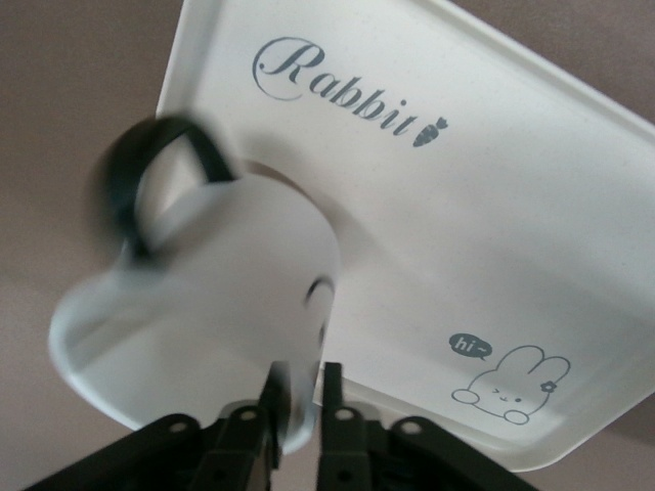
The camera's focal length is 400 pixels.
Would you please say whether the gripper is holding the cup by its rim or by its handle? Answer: By its rim
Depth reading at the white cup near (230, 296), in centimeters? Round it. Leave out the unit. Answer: 12
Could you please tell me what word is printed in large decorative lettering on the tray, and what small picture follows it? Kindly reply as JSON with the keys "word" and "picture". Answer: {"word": "Rabbit", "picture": "carrot"}
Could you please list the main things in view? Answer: A white cup with a dark handle, a white tray, black gripper jaws and a brownish surface
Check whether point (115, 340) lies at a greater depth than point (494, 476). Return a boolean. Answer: True
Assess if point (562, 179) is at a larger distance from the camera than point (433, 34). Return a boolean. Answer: True
